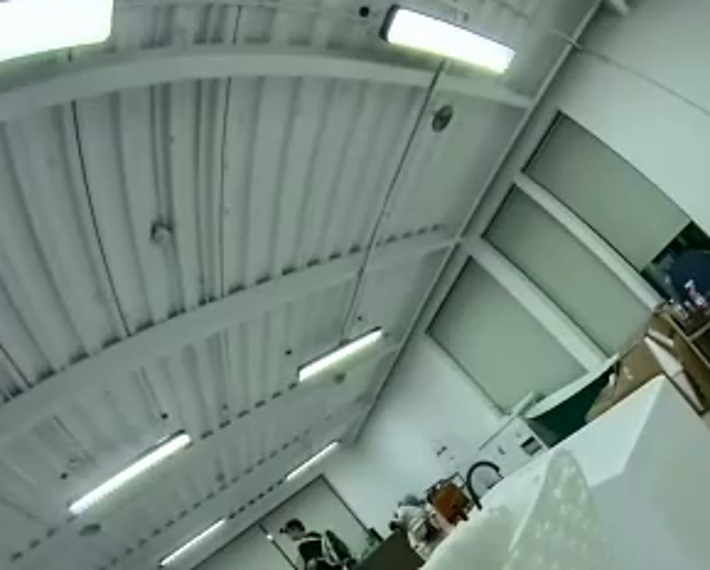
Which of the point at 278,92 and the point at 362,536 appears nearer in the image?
the point at 278,92

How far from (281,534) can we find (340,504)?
1.043 meters

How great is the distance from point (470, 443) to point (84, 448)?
4.523 meters

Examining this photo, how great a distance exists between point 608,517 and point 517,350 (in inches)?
152.83

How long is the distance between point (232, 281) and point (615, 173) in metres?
3.608

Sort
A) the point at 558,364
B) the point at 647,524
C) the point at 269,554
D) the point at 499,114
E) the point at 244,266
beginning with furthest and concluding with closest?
the point at 269,554, the point at 558,364, the point at 499,114, the point at 244,266, the point at 647,524

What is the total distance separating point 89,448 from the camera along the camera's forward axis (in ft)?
9.020

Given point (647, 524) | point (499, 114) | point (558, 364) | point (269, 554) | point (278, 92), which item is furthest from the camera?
point (269, 554)

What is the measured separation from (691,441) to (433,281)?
403.1cm

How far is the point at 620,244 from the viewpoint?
3.337m

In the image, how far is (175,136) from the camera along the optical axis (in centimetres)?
198.2

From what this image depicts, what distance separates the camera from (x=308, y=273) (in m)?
3.392

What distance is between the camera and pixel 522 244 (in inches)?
165.85

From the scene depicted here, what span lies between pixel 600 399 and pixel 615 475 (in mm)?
1945

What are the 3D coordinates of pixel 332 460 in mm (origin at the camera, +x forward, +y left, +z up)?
(5510, 430, -2749)

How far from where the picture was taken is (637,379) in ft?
6.489

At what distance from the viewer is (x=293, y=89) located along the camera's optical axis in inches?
88.78

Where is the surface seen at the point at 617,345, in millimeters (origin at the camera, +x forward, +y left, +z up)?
(3477, -2888, -501)

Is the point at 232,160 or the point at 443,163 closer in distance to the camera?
the point at 232,160

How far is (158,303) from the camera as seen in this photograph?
101.43 inches

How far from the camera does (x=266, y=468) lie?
5.151 meters

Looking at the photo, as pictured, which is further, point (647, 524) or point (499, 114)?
point (499, 114)

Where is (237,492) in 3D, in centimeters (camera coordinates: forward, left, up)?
(494.8, 189.3, -295.6)
